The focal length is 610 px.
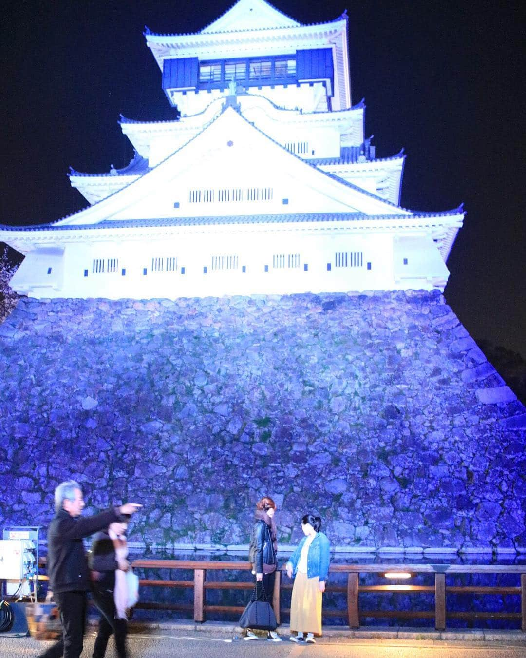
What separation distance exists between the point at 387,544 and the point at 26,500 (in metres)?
8.32

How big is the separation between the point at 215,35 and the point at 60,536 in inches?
1044

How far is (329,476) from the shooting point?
14.0 meters

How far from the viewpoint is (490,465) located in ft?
45.4

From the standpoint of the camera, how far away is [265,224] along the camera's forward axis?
1920 centimetres

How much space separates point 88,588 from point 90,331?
556 inches

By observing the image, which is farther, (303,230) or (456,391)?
(303,230)

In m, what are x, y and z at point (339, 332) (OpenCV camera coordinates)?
(2.23, 0.11, 17.61)

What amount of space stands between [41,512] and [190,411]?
4.23 m

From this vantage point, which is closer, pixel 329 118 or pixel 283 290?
pixel 283 290

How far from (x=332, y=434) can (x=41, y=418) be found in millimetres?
7570

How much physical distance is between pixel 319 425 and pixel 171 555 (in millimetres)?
4719

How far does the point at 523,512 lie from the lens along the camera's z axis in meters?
13.0

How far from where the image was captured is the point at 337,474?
46.0 feet

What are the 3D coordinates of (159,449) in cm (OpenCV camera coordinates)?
(-255, 296, 1487)

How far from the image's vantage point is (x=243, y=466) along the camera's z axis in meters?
14.3

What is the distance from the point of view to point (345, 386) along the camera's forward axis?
52.5ft

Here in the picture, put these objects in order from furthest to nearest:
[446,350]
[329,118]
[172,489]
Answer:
[329,118] → [446,350] → [172,489]

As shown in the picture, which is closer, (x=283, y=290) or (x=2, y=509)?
(x=2, y=509)

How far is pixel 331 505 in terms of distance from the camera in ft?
44.3

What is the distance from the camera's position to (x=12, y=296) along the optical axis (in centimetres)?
3725

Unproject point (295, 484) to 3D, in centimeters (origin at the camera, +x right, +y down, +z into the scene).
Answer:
(75, 355, 1388)

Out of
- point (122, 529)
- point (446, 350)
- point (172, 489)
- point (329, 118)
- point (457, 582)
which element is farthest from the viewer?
point (329, 118)
